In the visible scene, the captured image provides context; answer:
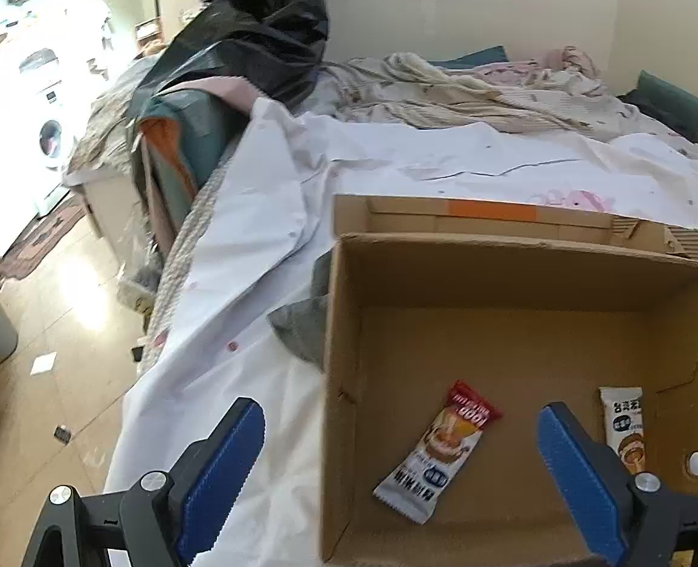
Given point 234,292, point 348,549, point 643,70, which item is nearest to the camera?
point 348,549

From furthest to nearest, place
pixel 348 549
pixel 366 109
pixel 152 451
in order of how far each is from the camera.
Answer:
pixel 366 109 → pixel 152 451 → pixel 348 549

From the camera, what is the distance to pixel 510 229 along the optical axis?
14.47 inches

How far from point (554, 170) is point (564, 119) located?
0.257 m

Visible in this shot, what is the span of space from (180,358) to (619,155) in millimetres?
847

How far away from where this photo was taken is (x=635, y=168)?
0.572 meters

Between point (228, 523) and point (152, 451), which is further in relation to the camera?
point (152, 451)

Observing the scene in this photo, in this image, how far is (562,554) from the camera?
0.137 meters

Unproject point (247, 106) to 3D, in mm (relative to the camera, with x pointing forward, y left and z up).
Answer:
(495, 157, 261)

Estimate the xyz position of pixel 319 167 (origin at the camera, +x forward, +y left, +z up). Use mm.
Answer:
(534, 47, 171)

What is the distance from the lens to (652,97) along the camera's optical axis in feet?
3.114

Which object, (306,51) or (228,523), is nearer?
(228,523)

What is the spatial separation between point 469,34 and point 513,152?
104.9 cm

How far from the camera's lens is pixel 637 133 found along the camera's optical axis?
2.312 ft

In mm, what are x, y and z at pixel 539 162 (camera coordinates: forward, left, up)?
(628, -362, 242)

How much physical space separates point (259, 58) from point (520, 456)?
0.713m

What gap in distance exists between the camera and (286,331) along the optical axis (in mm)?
342

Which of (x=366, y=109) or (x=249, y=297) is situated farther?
(x=366, y=109)

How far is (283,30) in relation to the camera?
2.374 ft

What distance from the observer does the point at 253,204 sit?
466 mm

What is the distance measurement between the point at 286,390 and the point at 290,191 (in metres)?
0.278

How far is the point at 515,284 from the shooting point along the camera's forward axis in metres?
0.245

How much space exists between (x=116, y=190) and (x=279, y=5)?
1.858 feet
